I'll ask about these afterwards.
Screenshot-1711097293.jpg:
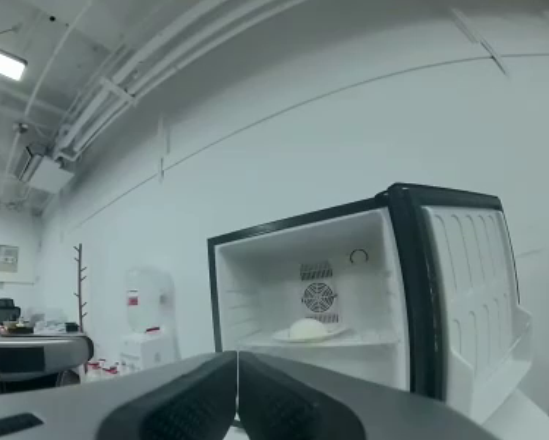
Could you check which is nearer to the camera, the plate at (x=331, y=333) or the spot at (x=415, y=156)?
the plate at (x=331, y=333)
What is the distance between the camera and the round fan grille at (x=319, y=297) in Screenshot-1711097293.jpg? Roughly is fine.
23 inches
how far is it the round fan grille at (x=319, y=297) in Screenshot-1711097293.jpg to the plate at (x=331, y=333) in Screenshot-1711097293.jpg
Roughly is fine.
6 inches
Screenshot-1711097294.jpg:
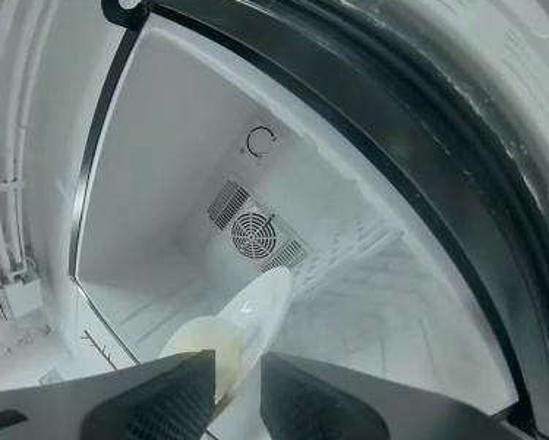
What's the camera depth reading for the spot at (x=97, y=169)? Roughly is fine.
7 inches
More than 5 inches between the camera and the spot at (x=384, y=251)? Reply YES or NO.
YES
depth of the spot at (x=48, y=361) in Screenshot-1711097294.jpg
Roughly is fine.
95 inches
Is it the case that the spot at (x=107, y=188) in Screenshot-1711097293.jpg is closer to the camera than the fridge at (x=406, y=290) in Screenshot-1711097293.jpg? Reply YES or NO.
NO
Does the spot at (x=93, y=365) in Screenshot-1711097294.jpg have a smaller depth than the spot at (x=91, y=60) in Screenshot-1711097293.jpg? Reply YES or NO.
NO
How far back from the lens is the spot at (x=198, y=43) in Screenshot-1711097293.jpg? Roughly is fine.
53 inches
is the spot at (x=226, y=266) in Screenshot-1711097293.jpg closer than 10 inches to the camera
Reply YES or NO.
NO
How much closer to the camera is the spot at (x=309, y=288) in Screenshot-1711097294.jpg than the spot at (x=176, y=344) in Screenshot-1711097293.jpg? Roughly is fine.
43 inches
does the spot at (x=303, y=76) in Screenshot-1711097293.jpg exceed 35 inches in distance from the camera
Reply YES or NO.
YES
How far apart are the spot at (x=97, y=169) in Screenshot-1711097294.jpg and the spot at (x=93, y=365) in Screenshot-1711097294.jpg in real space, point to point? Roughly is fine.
163 inches
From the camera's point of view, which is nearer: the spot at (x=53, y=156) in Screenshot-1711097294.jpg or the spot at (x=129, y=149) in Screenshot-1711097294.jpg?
the spot at (x=129, y=149) in Screenshot-1711097294.jpg
